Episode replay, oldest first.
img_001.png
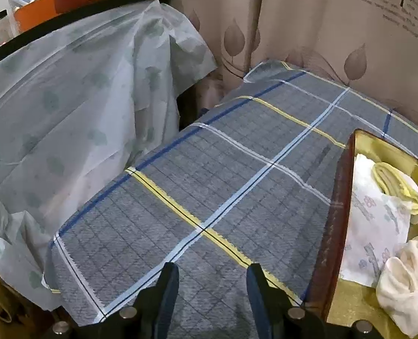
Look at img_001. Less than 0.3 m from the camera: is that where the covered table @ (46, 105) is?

no

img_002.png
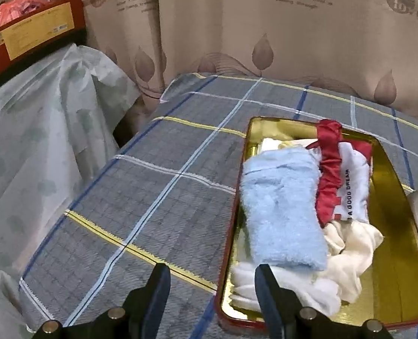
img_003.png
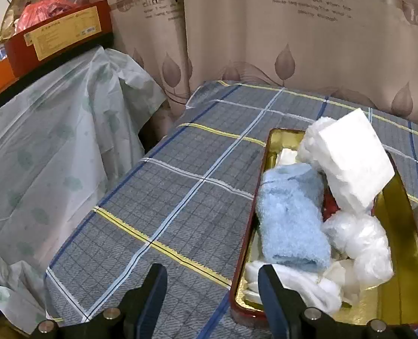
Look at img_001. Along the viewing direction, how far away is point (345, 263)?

0.160 m

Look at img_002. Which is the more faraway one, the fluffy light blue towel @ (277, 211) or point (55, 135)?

point (55, 135)

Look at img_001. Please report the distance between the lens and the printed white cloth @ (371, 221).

0.169 m

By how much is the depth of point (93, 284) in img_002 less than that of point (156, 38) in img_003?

0.304 m

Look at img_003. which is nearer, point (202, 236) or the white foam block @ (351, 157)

the white foam block @ (351, 157)

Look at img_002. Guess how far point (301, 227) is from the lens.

0.153 m

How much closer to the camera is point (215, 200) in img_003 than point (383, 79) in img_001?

0.088 m

